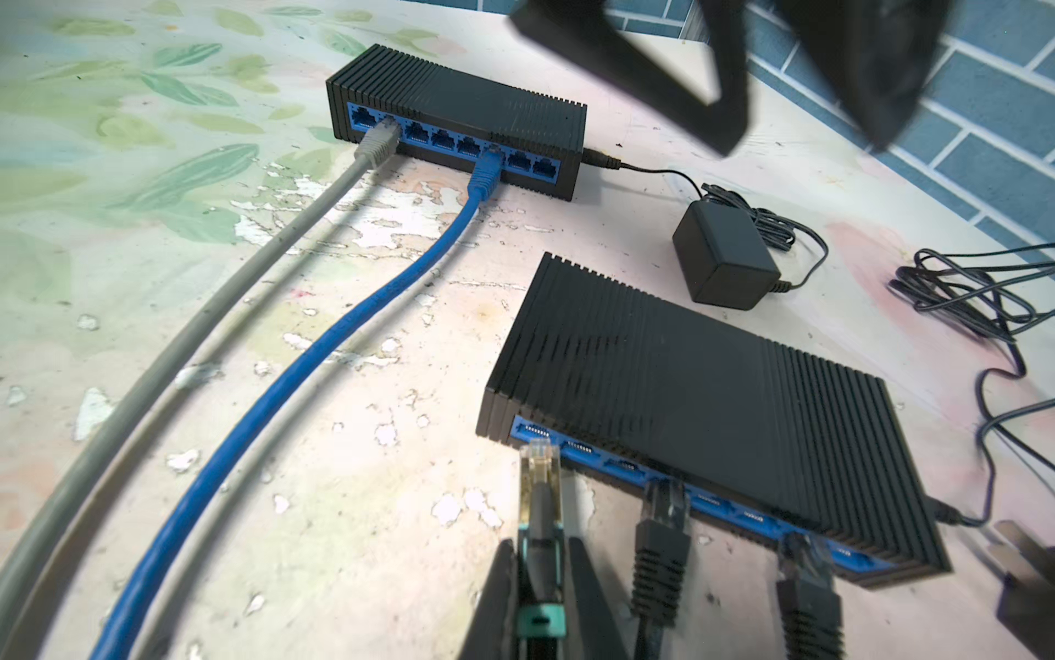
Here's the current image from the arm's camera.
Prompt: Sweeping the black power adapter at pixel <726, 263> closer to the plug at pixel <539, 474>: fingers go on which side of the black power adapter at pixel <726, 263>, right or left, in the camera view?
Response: right

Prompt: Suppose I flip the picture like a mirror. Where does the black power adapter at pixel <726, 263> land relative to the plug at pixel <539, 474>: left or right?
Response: left

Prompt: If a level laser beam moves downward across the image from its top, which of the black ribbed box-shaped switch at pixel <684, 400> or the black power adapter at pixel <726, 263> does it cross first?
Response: the black power adapter

